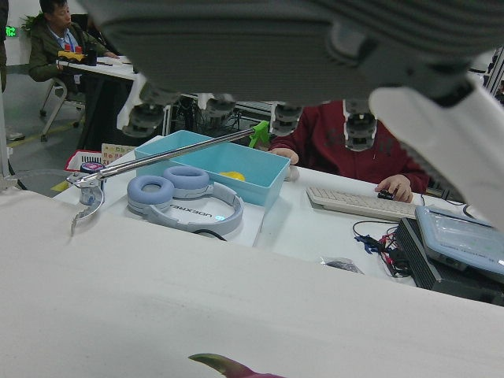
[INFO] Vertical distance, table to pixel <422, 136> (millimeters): 296
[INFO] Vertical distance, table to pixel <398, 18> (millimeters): 317
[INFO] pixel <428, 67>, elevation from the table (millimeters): 310
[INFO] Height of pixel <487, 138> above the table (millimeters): 299
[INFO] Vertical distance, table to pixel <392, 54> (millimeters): 311
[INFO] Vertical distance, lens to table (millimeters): 311
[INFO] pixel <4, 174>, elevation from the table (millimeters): 35
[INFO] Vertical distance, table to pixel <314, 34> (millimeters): 312
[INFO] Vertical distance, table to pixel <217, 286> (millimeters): 0
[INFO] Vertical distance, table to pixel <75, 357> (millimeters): 0
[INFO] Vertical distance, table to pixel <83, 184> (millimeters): 31
